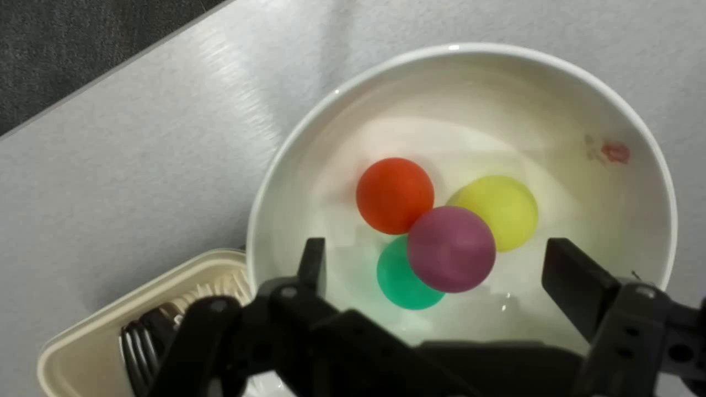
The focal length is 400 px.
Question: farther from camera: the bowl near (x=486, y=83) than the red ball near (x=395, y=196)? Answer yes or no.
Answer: No.

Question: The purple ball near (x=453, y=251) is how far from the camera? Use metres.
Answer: Maybe 0.181 metres.

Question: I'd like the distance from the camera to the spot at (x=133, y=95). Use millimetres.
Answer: That's 225 millimetres.

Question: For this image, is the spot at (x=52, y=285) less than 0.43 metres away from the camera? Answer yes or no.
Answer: Yes.

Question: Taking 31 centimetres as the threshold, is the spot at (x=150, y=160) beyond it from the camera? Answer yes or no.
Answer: No.

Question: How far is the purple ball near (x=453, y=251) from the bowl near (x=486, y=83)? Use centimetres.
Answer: 7.4 centimetres or so.

